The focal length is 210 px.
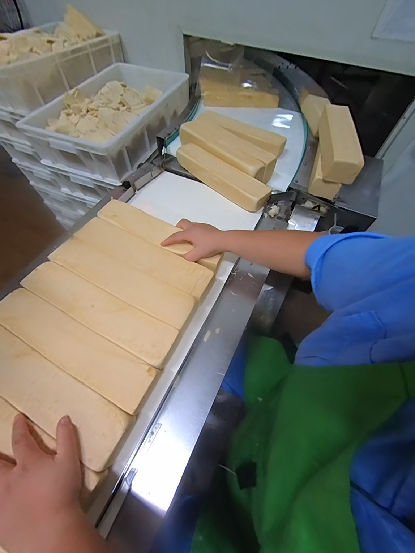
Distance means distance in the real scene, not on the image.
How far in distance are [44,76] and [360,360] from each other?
4.500 ft

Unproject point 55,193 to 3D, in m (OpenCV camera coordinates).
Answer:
(-0.873, -0.476, 1.229)

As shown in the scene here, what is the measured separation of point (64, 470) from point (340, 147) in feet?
2.812

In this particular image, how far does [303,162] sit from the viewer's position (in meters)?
0.744

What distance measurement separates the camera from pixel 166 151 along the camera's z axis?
32.68 inches

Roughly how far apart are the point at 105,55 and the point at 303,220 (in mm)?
1250

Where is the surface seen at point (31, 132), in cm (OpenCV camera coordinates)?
(-63.1, -51.6, 76.8)

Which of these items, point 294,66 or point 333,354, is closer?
point 333,354

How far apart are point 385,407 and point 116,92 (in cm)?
136.1

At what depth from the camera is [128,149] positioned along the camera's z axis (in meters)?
0.809

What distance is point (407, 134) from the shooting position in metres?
0.787

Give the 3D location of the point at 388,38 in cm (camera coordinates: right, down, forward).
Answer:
(56.6, -74.2, 66.9)

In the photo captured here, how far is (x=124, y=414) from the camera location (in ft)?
1.120

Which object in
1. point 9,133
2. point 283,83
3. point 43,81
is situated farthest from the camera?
point 283,83

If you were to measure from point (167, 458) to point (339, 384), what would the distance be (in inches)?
11.55

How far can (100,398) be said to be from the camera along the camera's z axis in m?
0.352

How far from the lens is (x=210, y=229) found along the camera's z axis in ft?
1.646

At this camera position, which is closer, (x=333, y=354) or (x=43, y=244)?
(x=333, y=354)

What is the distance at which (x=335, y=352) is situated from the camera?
0.908ft

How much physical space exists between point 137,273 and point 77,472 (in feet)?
1.072

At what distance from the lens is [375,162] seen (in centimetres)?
82.7

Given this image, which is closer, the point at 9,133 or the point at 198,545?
the point at 198,545

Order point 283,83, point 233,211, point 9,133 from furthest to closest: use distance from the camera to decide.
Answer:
point 283,83, point 9,133, point 233,211
